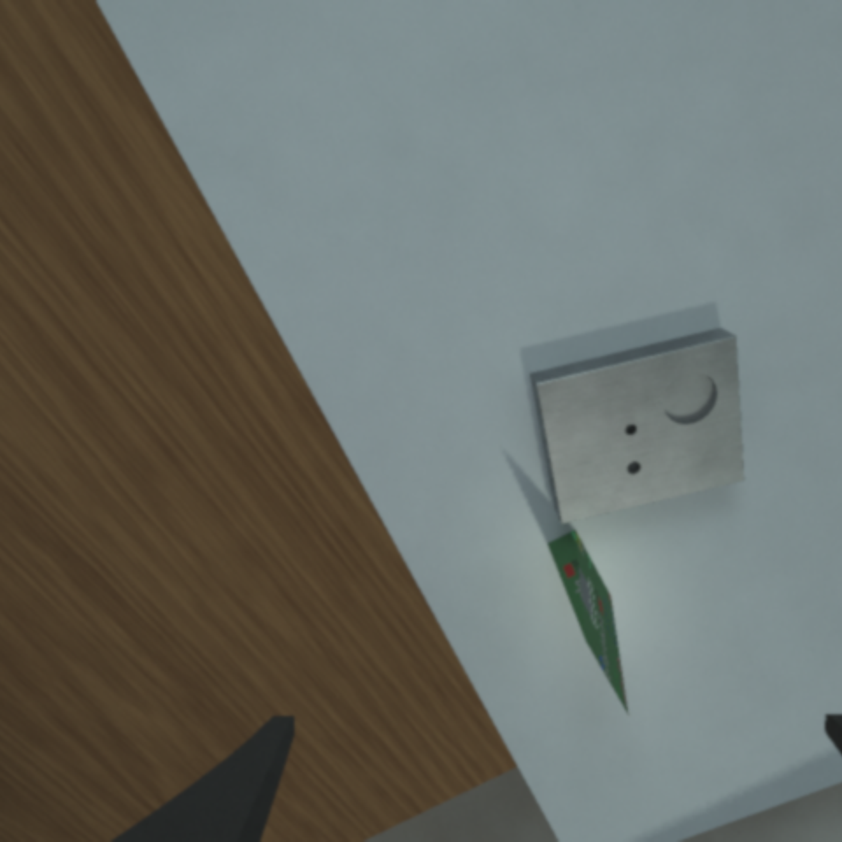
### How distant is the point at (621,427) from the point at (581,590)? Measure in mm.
88

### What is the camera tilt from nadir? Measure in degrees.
22

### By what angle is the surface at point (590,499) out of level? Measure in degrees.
0

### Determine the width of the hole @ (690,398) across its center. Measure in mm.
29

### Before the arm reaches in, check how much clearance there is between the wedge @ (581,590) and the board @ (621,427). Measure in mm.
17

